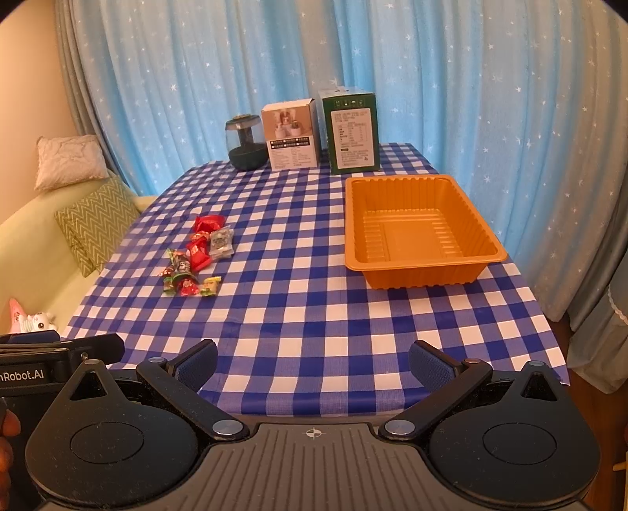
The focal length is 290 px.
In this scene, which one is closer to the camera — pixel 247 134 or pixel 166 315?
pixel 166 315

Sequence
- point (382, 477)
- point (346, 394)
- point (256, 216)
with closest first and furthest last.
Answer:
point (382, 477) < point (346, 394) < point (256, 216)

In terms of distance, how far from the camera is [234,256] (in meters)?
0.52

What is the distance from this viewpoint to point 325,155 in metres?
0.85

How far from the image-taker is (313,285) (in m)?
0.43

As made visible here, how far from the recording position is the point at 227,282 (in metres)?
0.47

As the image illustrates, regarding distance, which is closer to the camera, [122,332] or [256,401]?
[256,401]

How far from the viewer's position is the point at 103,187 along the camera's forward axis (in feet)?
3.90

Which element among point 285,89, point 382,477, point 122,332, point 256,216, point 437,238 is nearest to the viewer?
point 382,477

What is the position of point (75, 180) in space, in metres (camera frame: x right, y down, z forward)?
(-1.229, -0.471, 1.097)

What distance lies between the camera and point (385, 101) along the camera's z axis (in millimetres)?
832

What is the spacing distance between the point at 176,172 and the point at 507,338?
1528 mm

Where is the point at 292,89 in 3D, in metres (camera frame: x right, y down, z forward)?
(-0.077, -0.691, 0.963)

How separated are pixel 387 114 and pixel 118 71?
130.2 cm

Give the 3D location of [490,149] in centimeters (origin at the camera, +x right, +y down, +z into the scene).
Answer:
(61.5, -42.0, 82.0)

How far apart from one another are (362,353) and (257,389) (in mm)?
127

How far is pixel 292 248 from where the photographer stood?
0.51 metres

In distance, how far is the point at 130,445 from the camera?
0.04m

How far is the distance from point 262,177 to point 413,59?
61.0 cm

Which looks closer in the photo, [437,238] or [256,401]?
[256,401]

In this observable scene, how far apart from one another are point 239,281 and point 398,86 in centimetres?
79.6

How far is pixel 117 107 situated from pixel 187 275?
55.03 inches

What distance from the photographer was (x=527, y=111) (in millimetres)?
679
